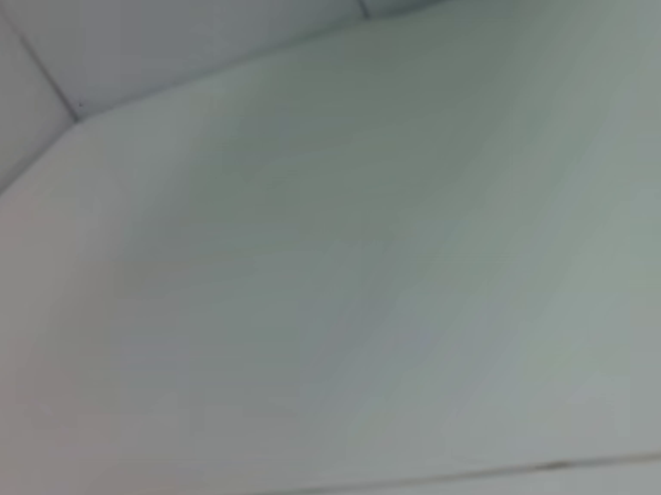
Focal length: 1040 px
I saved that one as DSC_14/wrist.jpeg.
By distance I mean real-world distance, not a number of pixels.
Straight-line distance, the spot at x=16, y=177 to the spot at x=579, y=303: 0.819 metres.
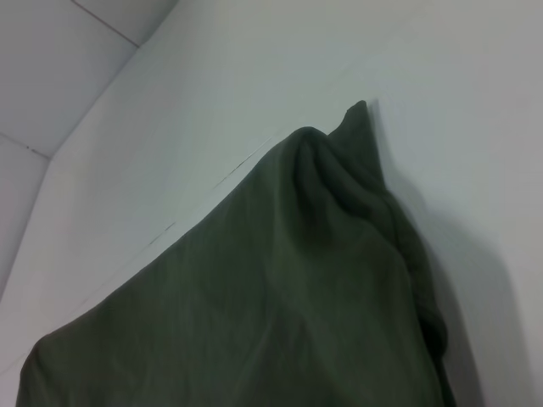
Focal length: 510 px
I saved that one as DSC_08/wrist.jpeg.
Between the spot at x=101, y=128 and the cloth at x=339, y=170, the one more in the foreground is the cloth at x=339, y=170.
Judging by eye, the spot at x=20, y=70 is 1.043 metres from the camera.
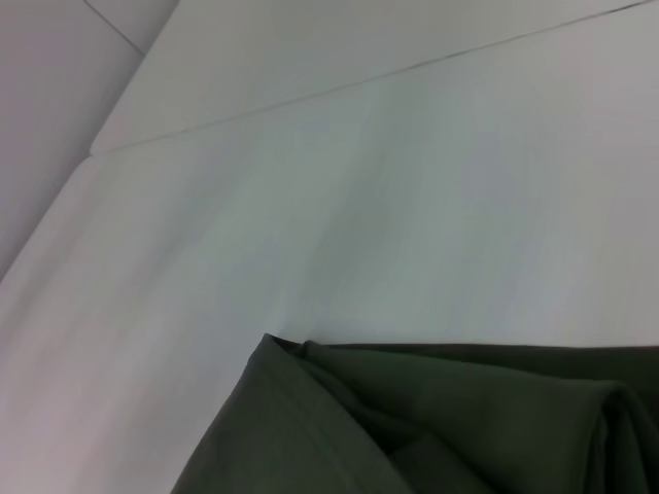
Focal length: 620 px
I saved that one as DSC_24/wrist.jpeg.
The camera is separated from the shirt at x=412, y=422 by 0.299 metres.
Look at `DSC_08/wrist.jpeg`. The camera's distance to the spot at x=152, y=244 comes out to 0.543 metres.
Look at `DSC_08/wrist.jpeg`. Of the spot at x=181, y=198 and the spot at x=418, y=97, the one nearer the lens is the spot at x=418, y=97.
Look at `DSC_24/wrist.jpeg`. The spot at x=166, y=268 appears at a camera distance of 0.541 metres.
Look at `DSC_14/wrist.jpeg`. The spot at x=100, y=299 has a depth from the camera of 0.750 metres.
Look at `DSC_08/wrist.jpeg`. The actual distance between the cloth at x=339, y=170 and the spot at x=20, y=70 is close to 0.948 metres.
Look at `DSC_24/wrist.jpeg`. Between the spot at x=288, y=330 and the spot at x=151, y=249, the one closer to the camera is the spot at x=288, y=330.
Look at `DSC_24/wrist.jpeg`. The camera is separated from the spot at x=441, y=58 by 0.452 metres.
